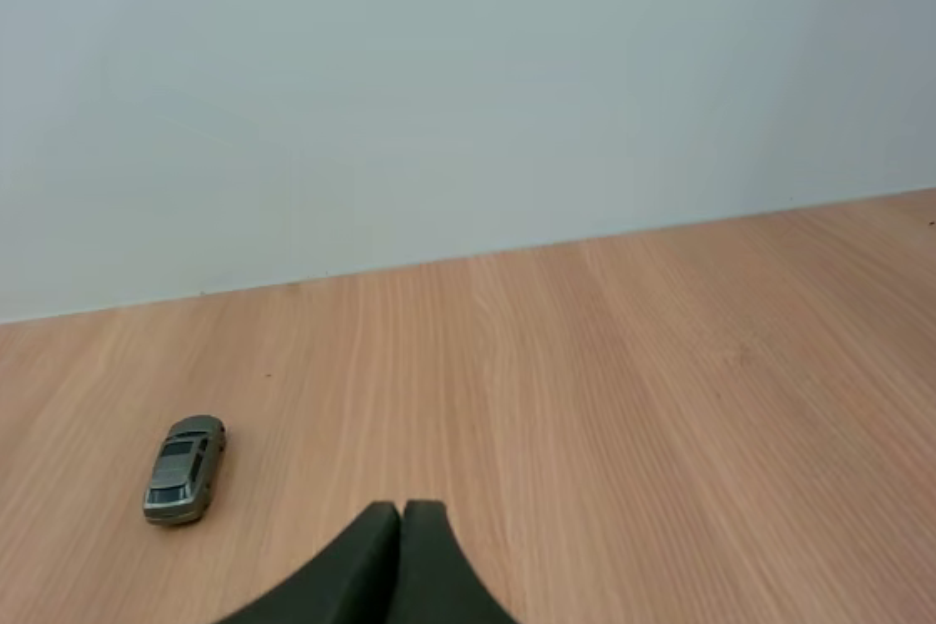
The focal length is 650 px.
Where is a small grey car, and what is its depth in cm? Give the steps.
Location: (178, 496)
Edges: (156, 463), (214, 478)
Apparent size = √((214 - 156)² + (478 - 463)²) = 60 px
Physical size ≈ 2.7 cm
Depth = focal length × physical size / apparent size = 650 × 2.7 / 60 = 29.3 cm
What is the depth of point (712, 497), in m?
0.275
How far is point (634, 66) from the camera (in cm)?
42.1
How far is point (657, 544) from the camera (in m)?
0.259
